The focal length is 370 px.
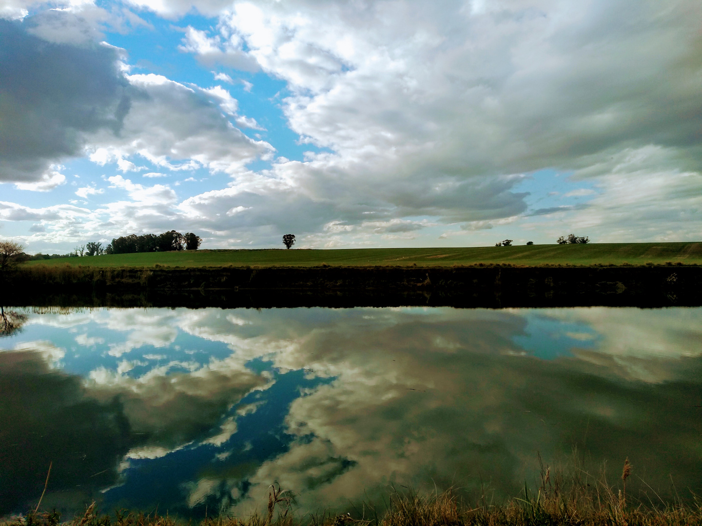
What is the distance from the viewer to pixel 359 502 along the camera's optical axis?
163 inches

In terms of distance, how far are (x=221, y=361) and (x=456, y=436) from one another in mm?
6906

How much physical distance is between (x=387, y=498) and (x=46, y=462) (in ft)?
15.2

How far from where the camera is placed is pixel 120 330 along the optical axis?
15.1 meters

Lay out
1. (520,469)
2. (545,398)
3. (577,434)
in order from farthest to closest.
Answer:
(545,398) > (577,434) > (520,469)

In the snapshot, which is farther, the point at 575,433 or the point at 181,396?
the point at 181,396

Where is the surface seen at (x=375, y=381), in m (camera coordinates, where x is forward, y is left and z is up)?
(8.05, -0.53, -2.62)

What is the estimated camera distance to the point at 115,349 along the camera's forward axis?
11.6 meters

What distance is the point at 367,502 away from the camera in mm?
4094

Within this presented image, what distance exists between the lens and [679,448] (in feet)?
16.7

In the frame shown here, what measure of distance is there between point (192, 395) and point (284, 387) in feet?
6.01

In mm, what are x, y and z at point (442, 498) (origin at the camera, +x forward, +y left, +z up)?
(3752, -939, -2421)

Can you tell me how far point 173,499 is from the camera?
13.8 ft

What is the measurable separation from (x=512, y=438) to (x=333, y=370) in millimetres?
4520

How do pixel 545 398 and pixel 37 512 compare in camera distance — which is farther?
pixel 545 398

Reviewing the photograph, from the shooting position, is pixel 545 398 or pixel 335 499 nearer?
pixel 335 499

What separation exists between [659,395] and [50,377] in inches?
532

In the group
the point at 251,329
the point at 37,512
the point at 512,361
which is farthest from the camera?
the point at 251,329

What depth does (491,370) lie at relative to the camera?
28.9 feet

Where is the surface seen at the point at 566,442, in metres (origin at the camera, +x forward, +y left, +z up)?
(5.31, -3.13, -2.62)

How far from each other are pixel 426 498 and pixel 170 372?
7309 mm

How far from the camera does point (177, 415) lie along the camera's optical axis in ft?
21.3

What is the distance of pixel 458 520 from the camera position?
346cm
